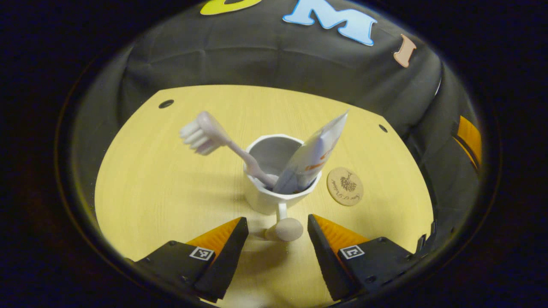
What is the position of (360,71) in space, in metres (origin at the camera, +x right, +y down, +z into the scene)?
(0.370, -0.425, 0.387)

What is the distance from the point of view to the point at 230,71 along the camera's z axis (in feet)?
1.408

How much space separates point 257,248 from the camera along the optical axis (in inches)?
6.30

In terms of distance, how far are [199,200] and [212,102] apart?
335mm

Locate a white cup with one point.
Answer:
[274, 194]

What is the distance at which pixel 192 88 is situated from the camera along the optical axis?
0.422 metres

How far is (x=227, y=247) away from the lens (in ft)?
0.263

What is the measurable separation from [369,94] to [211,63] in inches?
28.98

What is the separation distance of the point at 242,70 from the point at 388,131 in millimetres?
764

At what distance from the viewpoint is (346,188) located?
0.849ft

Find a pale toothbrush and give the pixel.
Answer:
(214, 141)

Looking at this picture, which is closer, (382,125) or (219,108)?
(219,108)

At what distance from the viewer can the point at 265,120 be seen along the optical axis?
1.143ft

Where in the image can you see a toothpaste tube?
[310,156]

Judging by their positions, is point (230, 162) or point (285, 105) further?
point (285, 105)

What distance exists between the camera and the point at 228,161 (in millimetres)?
247

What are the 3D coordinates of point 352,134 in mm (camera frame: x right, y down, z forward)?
(259, -91, 399)

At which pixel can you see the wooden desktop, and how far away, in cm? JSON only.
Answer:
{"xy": [171, 192], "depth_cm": 17.9}

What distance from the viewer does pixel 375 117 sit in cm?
57.4

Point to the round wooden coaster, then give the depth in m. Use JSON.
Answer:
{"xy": [345, 186], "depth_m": 0.262}

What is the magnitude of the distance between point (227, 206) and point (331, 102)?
0.593 m

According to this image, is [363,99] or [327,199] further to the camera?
[363,99]
